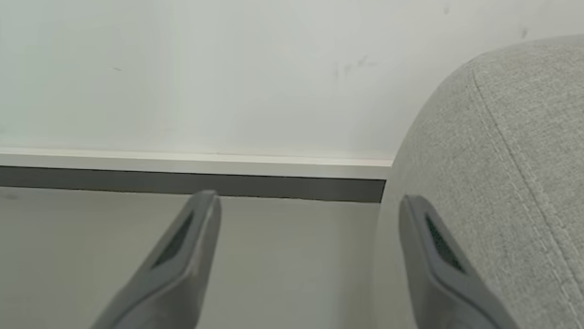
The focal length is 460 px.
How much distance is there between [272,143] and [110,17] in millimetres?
250

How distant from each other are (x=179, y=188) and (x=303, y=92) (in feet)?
0.80

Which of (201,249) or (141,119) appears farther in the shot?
(141,119)

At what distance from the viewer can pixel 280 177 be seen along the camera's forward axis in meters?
0.65

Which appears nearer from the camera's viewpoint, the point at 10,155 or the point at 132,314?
the point at 132,314

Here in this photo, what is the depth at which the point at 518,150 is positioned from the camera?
19.8cm

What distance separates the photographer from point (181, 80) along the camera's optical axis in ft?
1.93

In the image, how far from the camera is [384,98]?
573 mm

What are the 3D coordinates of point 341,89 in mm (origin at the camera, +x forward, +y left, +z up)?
(571, -62, 94)

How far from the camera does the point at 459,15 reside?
19.79 inches

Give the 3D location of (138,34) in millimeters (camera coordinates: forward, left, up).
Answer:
(557, 185, 156)

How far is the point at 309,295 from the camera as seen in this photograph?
54.2cm

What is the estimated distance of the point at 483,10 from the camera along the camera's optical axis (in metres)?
0.50

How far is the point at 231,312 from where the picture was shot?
20.66 inches

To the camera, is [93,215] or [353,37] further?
[93,215]

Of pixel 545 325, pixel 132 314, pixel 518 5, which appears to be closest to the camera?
pixel 132 314

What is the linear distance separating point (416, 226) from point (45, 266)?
0.62m

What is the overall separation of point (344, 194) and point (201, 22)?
303 mm

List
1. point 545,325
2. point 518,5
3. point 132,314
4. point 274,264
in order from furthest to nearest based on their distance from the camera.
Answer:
point 274,264
point 518,5
point 545,325
point 132,314

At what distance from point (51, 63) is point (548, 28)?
0.60 metres

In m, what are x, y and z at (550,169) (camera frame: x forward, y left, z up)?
(0.179, -0.105, -0.002)

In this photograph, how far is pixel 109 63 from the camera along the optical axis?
0.58m

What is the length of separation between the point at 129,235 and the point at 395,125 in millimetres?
391
